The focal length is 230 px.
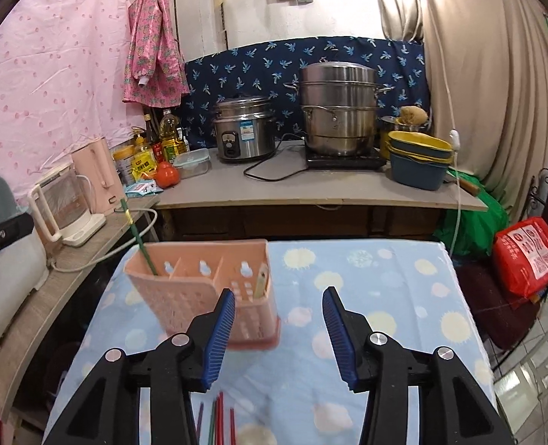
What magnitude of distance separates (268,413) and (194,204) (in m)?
0.585

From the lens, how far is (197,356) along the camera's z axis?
0.067 metres

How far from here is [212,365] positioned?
0.068 meters

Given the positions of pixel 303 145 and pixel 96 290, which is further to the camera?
pixel 303 145

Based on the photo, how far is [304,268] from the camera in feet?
1.409

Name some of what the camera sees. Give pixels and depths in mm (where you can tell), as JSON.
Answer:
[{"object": "pale spoon-like utensil", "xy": [261, 283]}, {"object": "pink utensil caddy", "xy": [205, 297], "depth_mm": 243}, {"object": "dotted blue tablecloth", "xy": [391, 293], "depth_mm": 348}, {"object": "green chopstick", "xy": [140, 244], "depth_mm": 292}]

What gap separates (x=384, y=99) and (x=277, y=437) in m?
1.167

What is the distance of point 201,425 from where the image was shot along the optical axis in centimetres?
19.9

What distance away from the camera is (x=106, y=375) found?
1.90 inches

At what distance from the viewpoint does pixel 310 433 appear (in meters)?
0.185

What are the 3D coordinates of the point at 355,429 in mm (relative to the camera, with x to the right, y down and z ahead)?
(92, 235, 178)

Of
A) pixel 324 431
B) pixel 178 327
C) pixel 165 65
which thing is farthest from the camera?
pixel 165 65

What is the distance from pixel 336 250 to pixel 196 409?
0.381 meters

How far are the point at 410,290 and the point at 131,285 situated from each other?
1.826 ft

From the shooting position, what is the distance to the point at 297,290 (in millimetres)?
387

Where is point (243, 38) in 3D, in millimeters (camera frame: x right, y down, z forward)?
(-162, -961, 936)

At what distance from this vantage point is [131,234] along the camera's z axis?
2.091 ft

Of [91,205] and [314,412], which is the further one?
[91,205]
